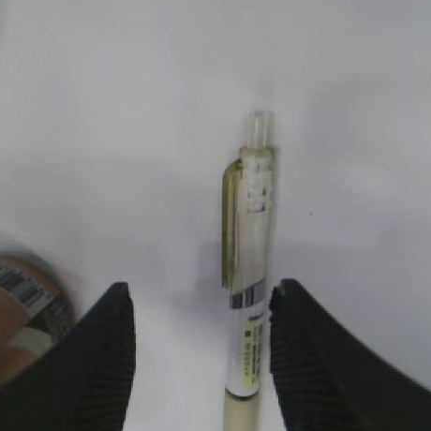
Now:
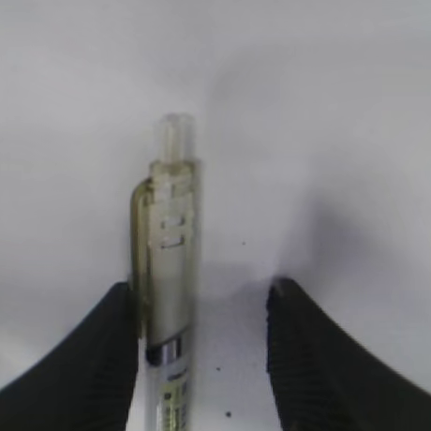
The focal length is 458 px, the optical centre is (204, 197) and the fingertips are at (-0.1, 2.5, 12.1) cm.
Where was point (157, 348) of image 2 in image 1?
[239, 294]
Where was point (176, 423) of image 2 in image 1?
[253, 358]
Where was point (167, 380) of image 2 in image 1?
[248, 320]
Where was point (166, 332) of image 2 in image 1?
[245, 282]
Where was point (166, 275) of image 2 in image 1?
[248, 236]
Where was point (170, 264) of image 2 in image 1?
[252, 227]
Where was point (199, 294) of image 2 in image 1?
[273, 254]
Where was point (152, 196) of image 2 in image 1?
[240, 173]
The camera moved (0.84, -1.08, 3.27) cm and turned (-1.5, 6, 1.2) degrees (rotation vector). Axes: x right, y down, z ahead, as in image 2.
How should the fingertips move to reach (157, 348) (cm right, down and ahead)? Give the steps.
In image 1: (239, 294)
Lens distortion: small
With the camera's turn undone = (239, 294) rotated by (1.5, -6, -1.2) degrees = (193, 281)
Disparity in y = 281 − 348 = -67 px
Pixels from centre = 281 − 197 = 84 px
Depth = (focal length × move down − pixels from centre × move ahead) / disparity = (458 × (-1.08) − 84 × 3.27) / (-67) = (-494.64 − 274.68) / (-67) = -769.32 / (-67) = 11.5 cm
Right of the camera = (x − centre x) × depth / focal length = (157 − 204) × 11.5 / 458 = -1.2 cm
Down from the camera = (y − centre y) × depth / focal length = (348 − 197) × 11.5 / 458 = 3.8 cm
Offset = (right, down, depth) − fingertips = (-1.2, 3.8, 11.5) − (-0.1, 2.5, 12.1) = (-1.1, 1.3, -0.6) cm
Between the fingers? yes
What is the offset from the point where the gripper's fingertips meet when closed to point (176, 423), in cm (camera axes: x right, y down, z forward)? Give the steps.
In image 1: (253, 358)
Lens distortion: small
With the camera's turn undone = (253, 358) rotated by (1.5, -6, -1.2) degrees = (208, 343)
Disparity in y = 343 − 423 = -80 px
Pixels from centre = 343 − 197 = 146 px
Depth = (focal length × move down − pixels from centre × move ahead) / disparity = (458 × (-1.08) − 146 × 3.27) / (-80) = (-494.64 − 477.42) / (-80) = -972.06 / (-80) = 12.2 cm
Right of the camera = (x − centre x) × depth / focal length = (176 − 204) × 12.2 / 458 = -0.7 cm
Down from the camera = (y − centre y) × depth / focal length = (423 − 197) × 12.2 / 458 = 6.0 cm
Offset = (right, down, depth) − fingertips = (-0.7, 6.0, 12.2) − (-0.1, 2.5, 12.1) = (-0.6, 3.5, 0.1) cm
Between the fingers? no
